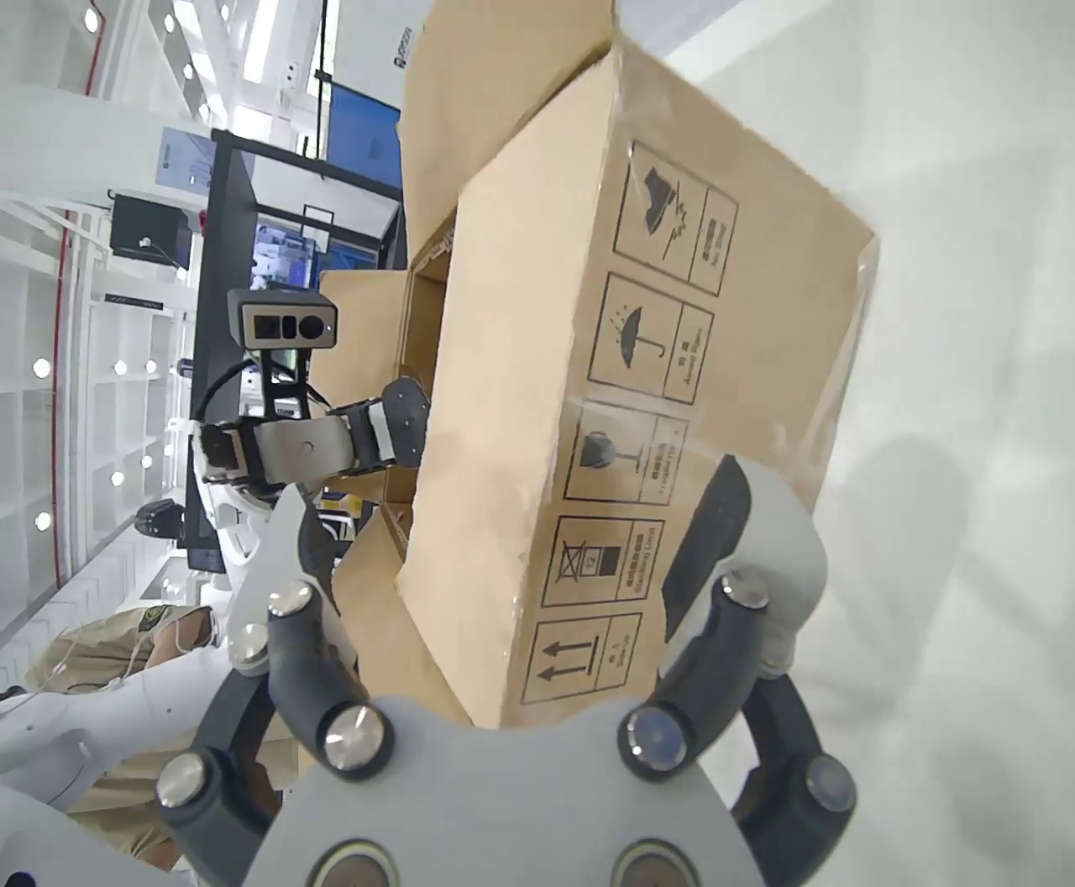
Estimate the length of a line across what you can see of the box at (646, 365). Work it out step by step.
True size ≈ 21.0 cm
Edge pixels: (436, 363), (849, 367)
Size in pixels = √((849 - 436)² + (367 - 363)²) = 413 px
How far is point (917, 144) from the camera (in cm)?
17.2
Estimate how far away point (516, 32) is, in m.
0.152
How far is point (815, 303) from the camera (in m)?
0.174
